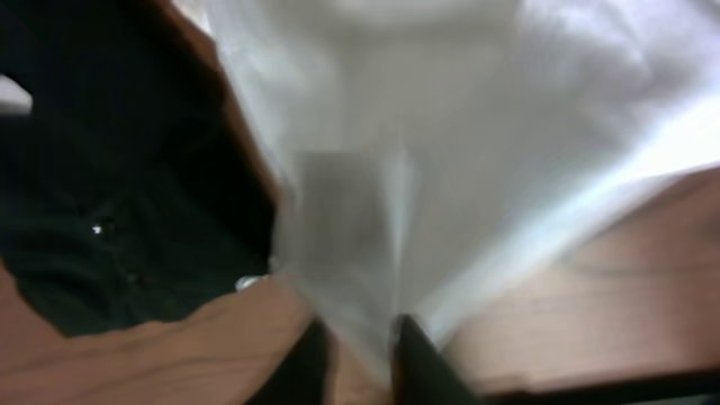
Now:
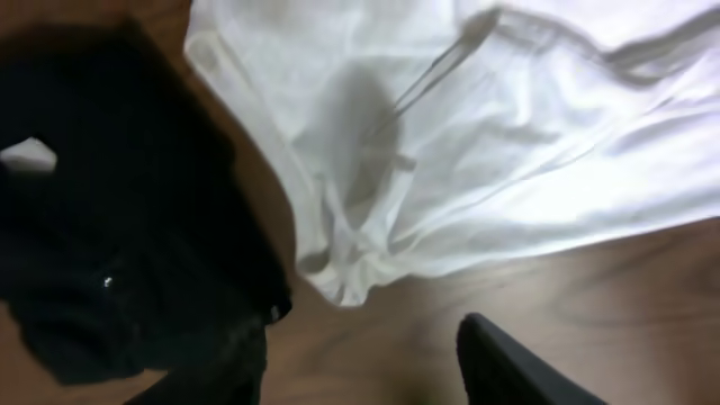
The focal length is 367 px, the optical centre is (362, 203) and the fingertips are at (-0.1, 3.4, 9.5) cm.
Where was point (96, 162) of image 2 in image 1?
[74, 102]
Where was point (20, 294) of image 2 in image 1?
[10, 244]
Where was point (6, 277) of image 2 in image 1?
out of view
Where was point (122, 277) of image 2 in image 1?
[112, 224]
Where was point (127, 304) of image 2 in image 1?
[121, 253]
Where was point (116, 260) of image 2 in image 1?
[104, 206]
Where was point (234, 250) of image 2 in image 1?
[224, 193]
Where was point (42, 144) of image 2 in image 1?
[15, 84]
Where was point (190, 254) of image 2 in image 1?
[180, 199]
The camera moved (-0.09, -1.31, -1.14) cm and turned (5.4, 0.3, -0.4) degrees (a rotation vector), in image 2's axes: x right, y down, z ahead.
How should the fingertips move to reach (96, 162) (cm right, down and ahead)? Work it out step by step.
Same point in image 1: (74, 102)
Lens distortion: small
With the camera's turn undone = (74, 102) rotated by (-5.4, -0.3, 0.4) degrees = (78, 136)
Parallax in y = 136 - 162 = -26 px
Pixels from centre = 136 - 203 = -67 px
Depth = (focal length * move down - pixels from centre * move ahead) / parallax = (367 * (-1.31) - (-67) * (-1.14)) / (-26) = (-480.77 - 76.38) / (-26) = -557.15 / (-26) = 21.4 cm
Right of the camera ~ -15.8 cm
Down from the camera ~ -2.4 cm
Offset = (right, down, depth) - fingertips = (-15.8, -2.4, 21.4) - (-0.1, 3.4, 9.5) = (-15.7, -5.8, 11.9) cm
Would closing now pinch that exact spot? no
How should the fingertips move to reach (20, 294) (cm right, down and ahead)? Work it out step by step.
Same point in image 1: (10, 244)
Lens distortion: small
With the camera's turn undone = (10, 244) rotated by (-5.4, -0.3, 0.4) degrees = (1, 277)
Parallax in x = 1 - 20 = -19 px
Pixels from centre = 1 - 362 = -361 px
Depth = (focal length * move right - pixels from centre * move ahead) / parallax = (367 * (-0.09) - (-361) * (-1.14)) / (-19) = (-33.03 - 411.54) / (-19) = -444.57 / (-19) = 23.4 cm
Right of the camera ~ -22.1 cm
Down from the camera ~ 5.9 cm
Offset = (right, down, depth) - fingertips = (-22.1, 5.9, 23.4) - (-0.1, 3.4, 9.5) = (-22.0, 2.5, 13.9) cm
Would closing now pinch that exact spot? no
